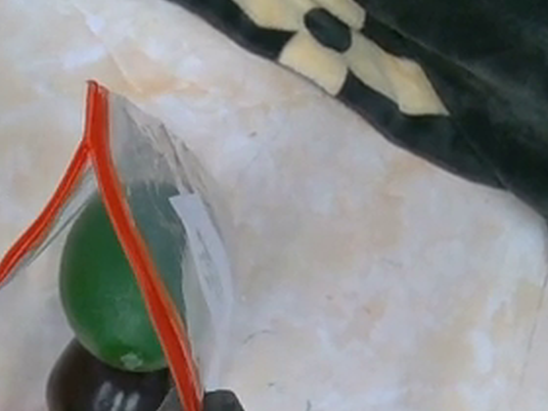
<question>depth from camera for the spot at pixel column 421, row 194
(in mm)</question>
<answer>443 mm</answer>
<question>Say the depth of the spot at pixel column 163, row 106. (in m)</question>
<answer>0.411 m</answer>
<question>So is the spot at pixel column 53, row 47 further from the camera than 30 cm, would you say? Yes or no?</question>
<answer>yes</answer>
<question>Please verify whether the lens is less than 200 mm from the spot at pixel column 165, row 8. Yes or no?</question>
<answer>no</answer>
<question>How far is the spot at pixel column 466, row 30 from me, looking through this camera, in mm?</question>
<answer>350 mm</answer>
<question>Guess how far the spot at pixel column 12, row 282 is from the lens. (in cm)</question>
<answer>37.9 cm</answer>
